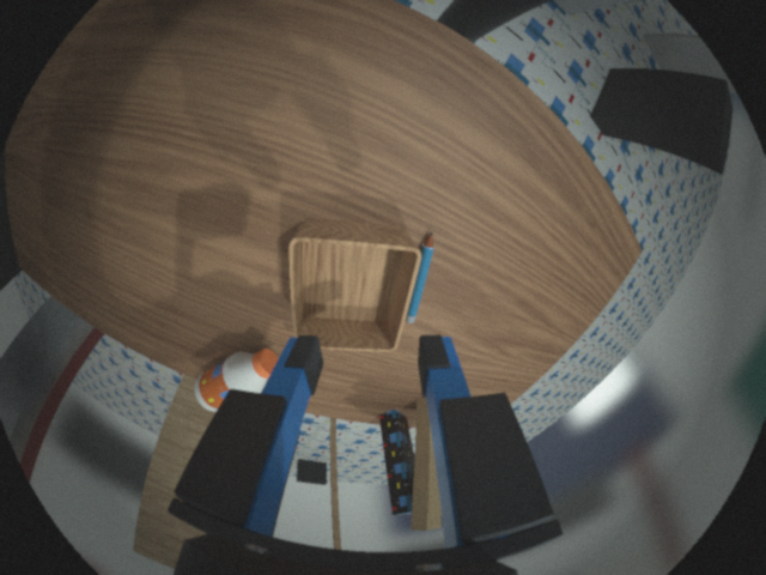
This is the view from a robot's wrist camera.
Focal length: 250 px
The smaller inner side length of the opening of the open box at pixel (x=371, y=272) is 87 millimetres.
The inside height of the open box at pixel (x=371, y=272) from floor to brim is 40 millimetres.
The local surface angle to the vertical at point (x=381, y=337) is 0°.
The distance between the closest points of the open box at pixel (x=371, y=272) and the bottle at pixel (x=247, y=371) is 57 millimetres.
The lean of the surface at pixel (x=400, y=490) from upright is 0°.
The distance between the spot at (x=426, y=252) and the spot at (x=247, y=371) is 219 millimetres.
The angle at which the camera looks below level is 56°.
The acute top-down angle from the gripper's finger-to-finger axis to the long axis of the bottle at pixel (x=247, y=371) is 29°.
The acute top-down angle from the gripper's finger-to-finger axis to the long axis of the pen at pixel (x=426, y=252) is 80°.
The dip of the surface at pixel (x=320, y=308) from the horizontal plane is 0°.
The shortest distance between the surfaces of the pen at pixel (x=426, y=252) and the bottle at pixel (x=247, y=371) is 147 millimetres.
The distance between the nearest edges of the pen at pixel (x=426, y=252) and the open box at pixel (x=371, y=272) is 13 millimetres.
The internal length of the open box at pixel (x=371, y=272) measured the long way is 99 millimetres.
